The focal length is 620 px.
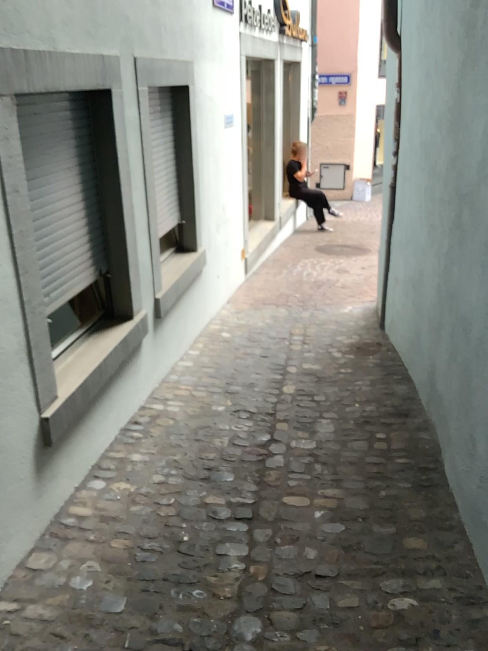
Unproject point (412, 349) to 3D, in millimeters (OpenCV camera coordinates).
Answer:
(1068, 155, 3942)

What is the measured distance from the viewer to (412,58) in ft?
12.2

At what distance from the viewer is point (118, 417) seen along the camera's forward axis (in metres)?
3.31

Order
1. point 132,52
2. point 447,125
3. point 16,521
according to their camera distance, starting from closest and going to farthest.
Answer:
point 16,521 < point 447,125 < point 132,52

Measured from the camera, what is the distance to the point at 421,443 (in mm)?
3159

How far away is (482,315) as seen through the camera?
94.5 inches

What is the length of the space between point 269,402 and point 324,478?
2.87ft

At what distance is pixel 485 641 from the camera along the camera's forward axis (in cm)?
194

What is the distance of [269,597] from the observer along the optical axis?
7.09 feet

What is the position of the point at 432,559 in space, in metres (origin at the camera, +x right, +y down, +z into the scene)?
(0.70, 0.87, 2.31)

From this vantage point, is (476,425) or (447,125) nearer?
(476,425)

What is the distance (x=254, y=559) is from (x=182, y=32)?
3.34 metres

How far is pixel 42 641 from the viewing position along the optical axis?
1981 millimetres

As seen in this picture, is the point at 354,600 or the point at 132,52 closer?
the point at 354,600

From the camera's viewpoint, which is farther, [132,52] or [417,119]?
[417,119]

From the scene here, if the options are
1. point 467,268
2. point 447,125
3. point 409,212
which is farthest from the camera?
point 409,212

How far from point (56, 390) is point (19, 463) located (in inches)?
14.1

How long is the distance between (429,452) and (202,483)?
1.13m

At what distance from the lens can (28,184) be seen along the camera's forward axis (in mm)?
2439

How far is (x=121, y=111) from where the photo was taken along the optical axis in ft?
10.4

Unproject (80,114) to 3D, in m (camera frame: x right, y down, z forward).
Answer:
(-0.76, -0.98, 2.92)

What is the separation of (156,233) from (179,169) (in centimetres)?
87

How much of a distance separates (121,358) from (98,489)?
2.49 feet
